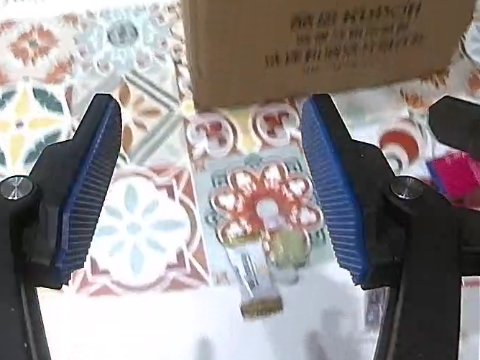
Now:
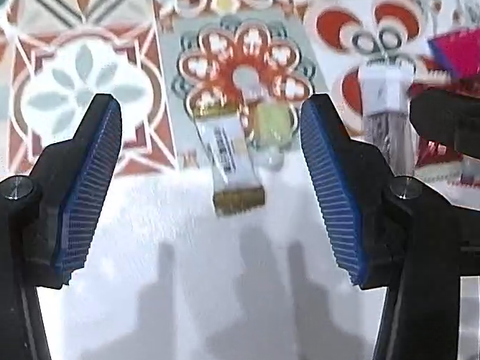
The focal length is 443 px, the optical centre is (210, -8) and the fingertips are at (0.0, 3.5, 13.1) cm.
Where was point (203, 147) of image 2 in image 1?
[232, 268]
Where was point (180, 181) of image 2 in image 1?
[214, 294]
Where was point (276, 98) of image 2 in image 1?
[292, 225]
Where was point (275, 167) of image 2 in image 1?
[292, 282]
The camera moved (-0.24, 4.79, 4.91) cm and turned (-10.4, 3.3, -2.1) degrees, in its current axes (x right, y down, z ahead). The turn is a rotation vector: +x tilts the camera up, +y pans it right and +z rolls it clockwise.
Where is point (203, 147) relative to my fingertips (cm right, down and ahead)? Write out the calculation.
In image 1: (232, 268)
Lens distortion: too large to triangulate
Depth ≈ 22.0 cm
Right of the camera ≈ -0.4 cm
Down from the camera ≈ 8.0 cm
Offset = (right, down, depth) - fingertips = (-0.4, 8.0, 22.0) - (0.0, 3.5, 13.1) = (-0.4, 4.5, 8.9) cm
Between the fingers? no
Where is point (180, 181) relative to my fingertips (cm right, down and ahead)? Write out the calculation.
In image 1: (214, 294)
Lens distortion: too large to triangulate
Depth ≈ 20.6 cm
Right of the camera ≈ -1.5 cm
Down from the camera ≈ 9.4 cm
Offset = (right, down, depth) - fingertips = (-1.5, 9.4, 20.6) - (0.0, 3.5, 13.1) = (-1.5, 5.9, 7.5) cm
Between the fingers? no
